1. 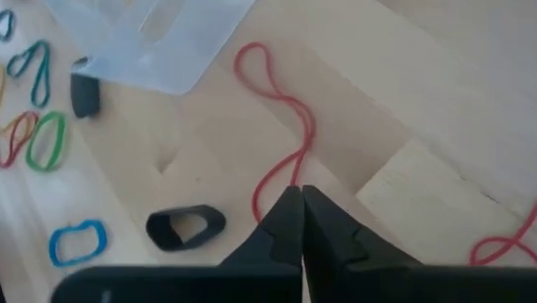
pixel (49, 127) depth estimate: 326 mm
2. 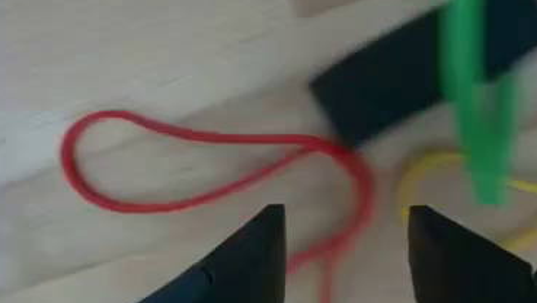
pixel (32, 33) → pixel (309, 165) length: 84 mm
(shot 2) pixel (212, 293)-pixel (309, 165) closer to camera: pixel (212, 293)
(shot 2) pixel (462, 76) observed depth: 98 mm
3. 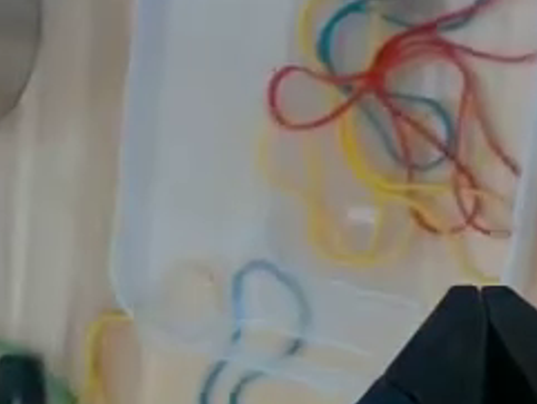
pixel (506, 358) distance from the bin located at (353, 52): 233 mm
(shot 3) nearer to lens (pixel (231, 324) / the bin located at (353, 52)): the bin located at (353, 52)
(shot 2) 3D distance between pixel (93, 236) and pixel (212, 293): 83 mm
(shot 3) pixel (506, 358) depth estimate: 79 mm
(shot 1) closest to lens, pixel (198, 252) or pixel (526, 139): pixel (526, 139)
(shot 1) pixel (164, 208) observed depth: 239 mm
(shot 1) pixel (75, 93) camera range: 287 mm
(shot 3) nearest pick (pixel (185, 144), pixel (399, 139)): pixel (399, 139)
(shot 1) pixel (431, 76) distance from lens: 169 mm
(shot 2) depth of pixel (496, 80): 121 mm
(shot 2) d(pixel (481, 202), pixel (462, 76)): 38 mm
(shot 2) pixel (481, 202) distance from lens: 119 mm
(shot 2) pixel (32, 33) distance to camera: 131 mm
